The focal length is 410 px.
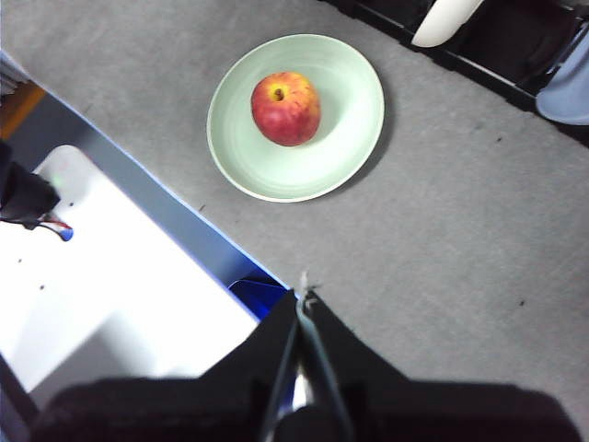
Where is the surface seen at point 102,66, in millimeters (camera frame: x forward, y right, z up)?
(552, -264, 203)

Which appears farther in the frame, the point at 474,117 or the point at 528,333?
the point at 474,117

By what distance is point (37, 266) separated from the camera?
0.497m

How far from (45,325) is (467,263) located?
46.8cm

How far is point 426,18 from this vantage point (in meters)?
0.348

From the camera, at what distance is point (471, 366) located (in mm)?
387

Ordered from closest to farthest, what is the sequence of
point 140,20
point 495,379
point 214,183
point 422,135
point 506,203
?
point 495,379 → point 506,203 → point 422,135 → point 214,183 → point 140,20

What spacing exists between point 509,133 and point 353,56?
0.183m

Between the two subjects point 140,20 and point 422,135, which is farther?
point 140,20

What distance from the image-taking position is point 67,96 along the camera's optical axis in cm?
55.2

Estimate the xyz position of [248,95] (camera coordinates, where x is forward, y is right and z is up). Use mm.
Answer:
(491, -63, 147)

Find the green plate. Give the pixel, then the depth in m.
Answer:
[350,110], 0.462 m

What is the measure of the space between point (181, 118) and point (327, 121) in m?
0.182

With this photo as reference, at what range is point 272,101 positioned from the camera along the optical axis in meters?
0.413

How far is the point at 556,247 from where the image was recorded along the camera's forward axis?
1.297ft

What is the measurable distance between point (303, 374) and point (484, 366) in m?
0.332

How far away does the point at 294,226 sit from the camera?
0.452 metres

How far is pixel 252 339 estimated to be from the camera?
0.095m
